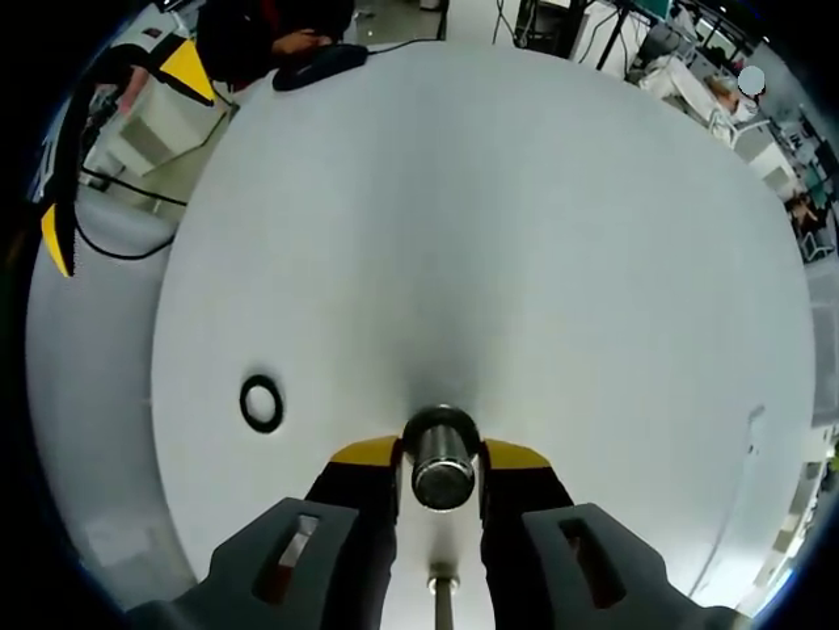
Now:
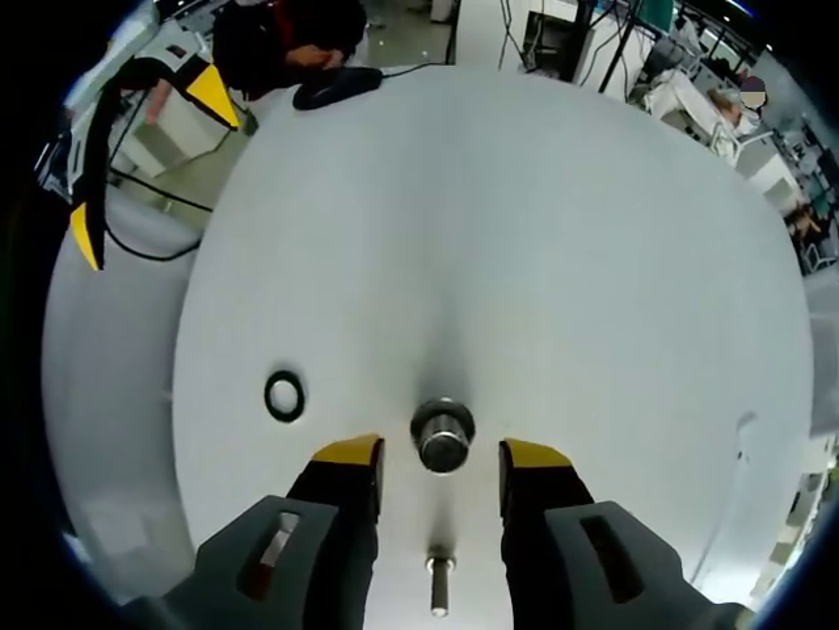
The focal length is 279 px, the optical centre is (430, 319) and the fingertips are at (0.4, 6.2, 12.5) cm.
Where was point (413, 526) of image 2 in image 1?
[414, 545]
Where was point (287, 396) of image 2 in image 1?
[265, 403]
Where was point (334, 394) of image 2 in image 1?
[315, 401]
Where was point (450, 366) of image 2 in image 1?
[444, 368]
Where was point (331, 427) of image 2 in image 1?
[313, 436]
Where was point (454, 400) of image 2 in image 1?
[452, 407]
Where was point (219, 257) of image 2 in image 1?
[195, 253]
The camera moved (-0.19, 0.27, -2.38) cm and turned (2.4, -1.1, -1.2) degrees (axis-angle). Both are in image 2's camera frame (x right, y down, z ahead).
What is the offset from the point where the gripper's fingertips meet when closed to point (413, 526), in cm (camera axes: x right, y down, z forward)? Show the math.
Match in image 1: (414, 545)
Lens distortion: too large to triangulate
Depth by eye ≈ 14.1 cm
Right of the camera ≈ -1.1 cm
Down from the camera ≈ 13.2 cm
From the fingertips = (right, down, depth) - fingertips = (-1.1, 13.2, 14.1) - (0.4, 6.2, 12.5) = (-1.5, 7.0, 1.6) cm
Between the fingers? no
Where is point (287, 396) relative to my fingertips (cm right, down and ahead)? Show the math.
Match in image 1: (265, 403)
Lens distortion: too large to triangulate
Depth by eye ≈ 16.3 cm
Right of the camera ≈ -9.5 cm
Down from the camera ≈ 5.1 cm
From the fingertips = (right, down, depth) - fingertips = (-9.5, 5.1, 16.3) - (0.4, 6.2, 12.5) = (-9.9, -1.1, 3.8) cm
Between the fingers? no
